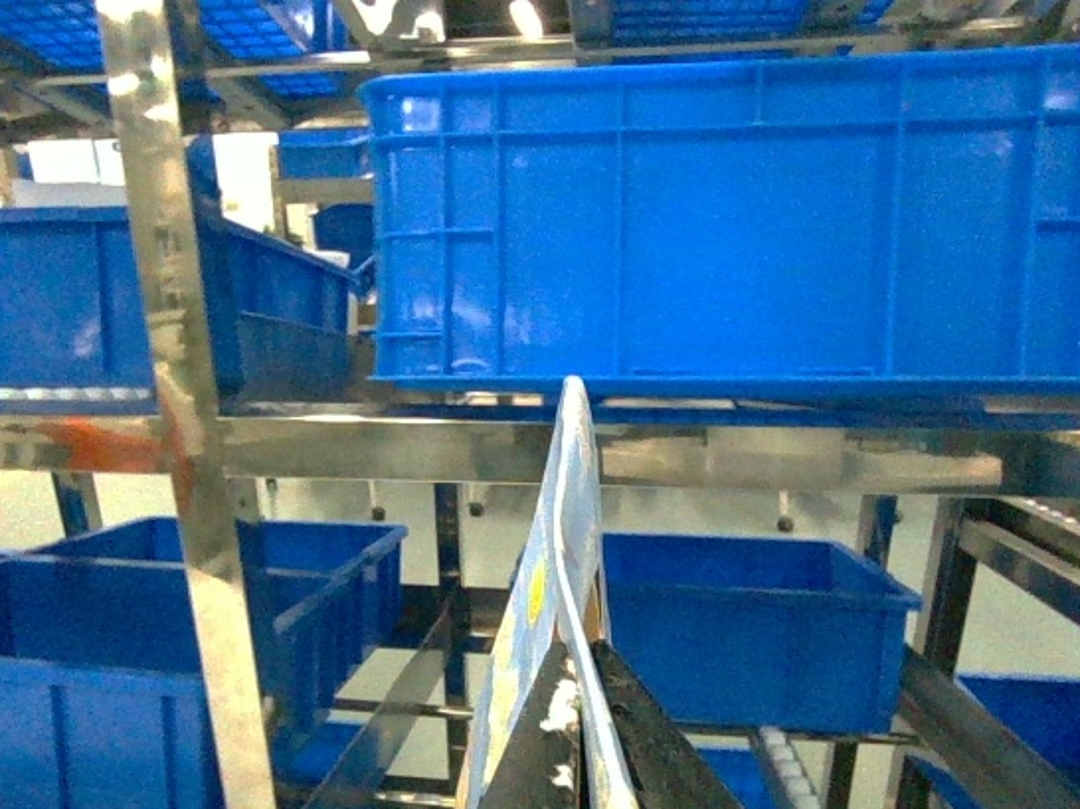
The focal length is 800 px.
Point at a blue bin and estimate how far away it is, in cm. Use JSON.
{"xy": [853, 226], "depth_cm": 41.4}
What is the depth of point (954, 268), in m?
0.411
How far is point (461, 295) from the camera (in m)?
0.448
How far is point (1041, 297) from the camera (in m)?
0.409
